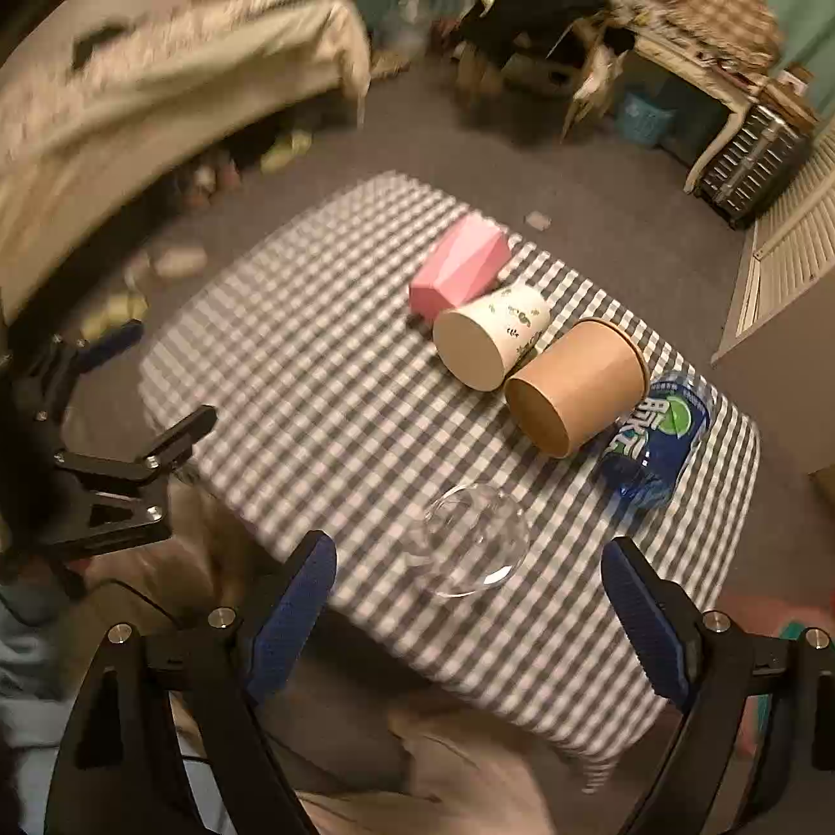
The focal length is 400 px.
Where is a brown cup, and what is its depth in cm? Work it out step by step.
Position in the image: (589, 378)
Endpoints: (547, 348), (610, 424)
Apparent span = sqrt((610 - 547)^2 + (424 - 348)^2) = 99 px
Physical span: about 7.3 cm
Depth = focal length * physical span / apparent span = 400 * 7.3 / 99 = 29.5 cm
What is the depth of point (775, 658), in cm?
5.9
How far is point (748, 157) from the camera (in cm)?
117.1
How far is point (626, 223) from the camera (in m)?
1.290
